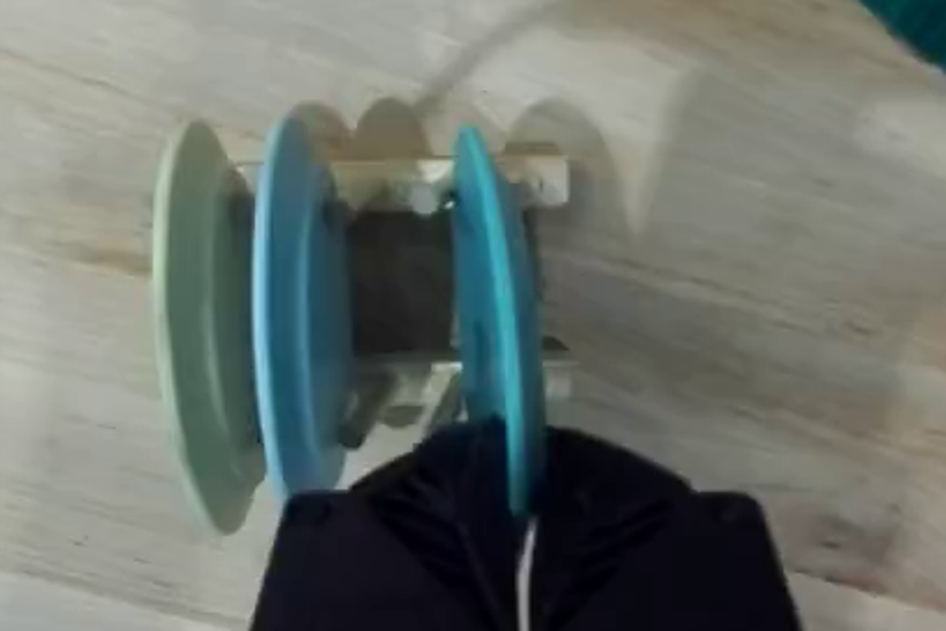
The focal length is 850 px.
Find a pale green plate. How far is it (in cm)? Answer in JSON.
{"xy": [205, 200], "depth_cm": 20.6}
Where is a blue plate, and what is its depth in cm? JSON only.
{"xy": [302, 295], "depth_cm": 19.9}
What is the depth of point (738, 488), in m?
0.318
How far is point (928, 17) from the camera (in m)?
0.264
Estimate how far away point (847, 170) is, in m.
0.282
